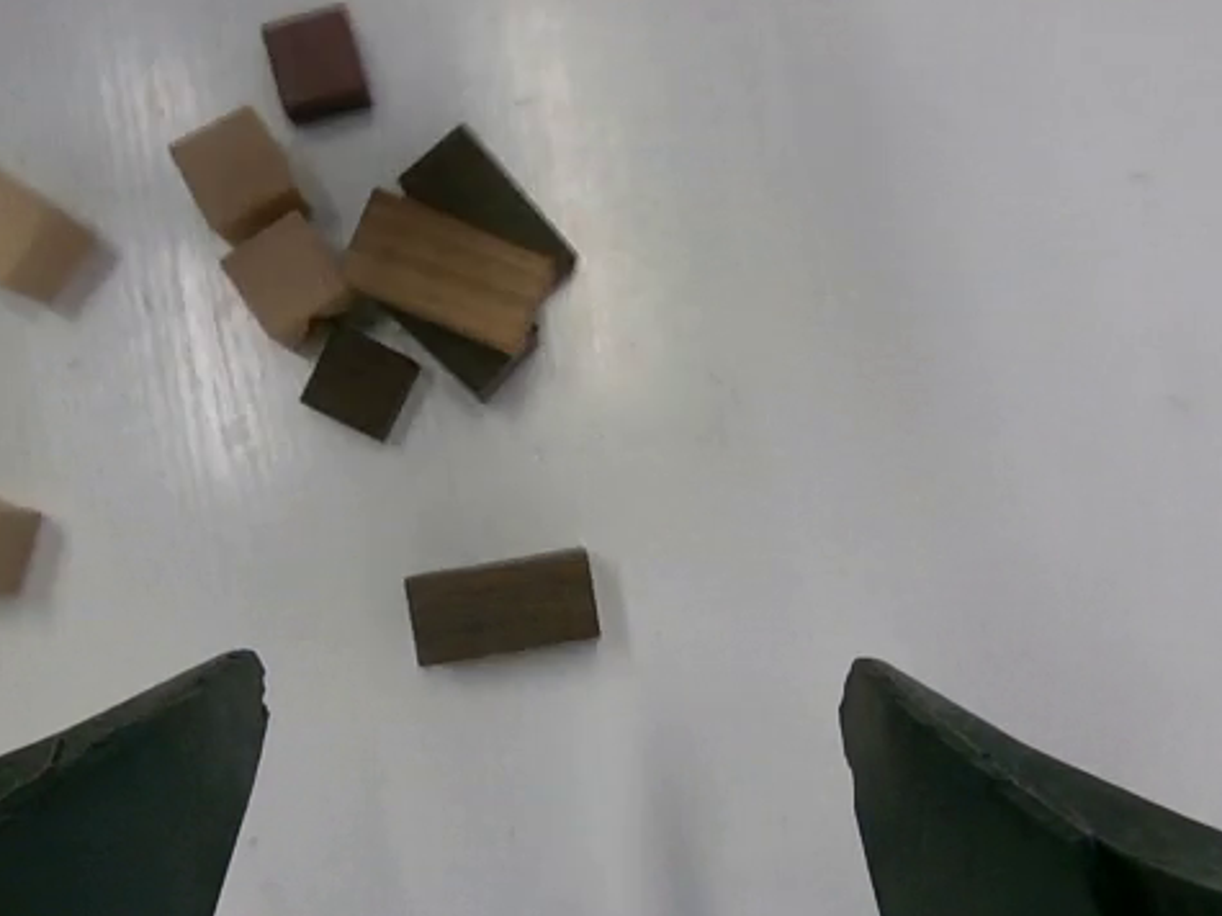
Input: What gripper opening do I need for the dark brown cube @ (317, 63) (cm)?
Output: 3.0
Input: what depth is the dark brown cube @ (317, 63) at
Report lengths in cm.
Output: 34.6
Input: For this image, determine the depth of the dark brown wood block @ (454, 178). Report lengths in cm.
Output: 34.8
